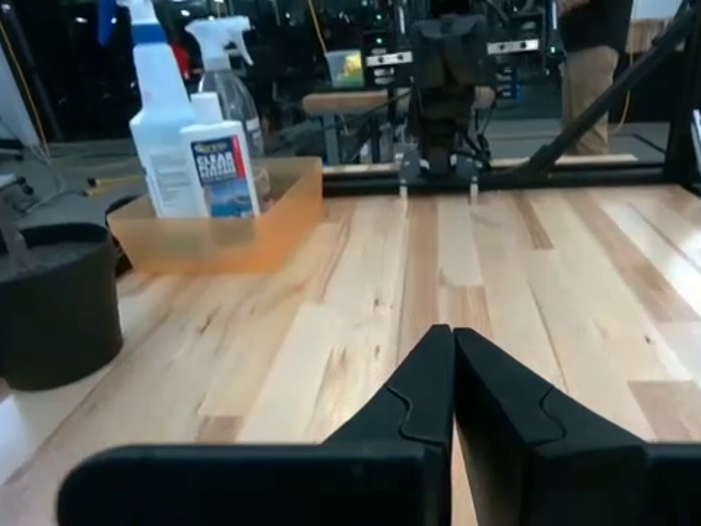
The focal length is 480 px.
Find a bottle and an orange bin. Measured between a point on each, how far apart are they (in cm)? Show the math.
Bottle: at (215, 146), depth ~ 50.1 cm
Orange bin: at (206, 246), depth ~ 50.7 cm
Gap in the image plane ~ 10.6 cm
Depth gap = 50.7 - 50.1 = 0.6 cm
Distance = sqrt(gap in the image plane**2 + depth gap**2) = sqrt(10.6**2 + 0.6**2) = 10.6 cm
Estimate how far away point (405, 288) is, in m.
0.47
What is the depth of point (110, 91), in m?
4.77
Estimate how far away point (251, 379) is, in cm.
35.7
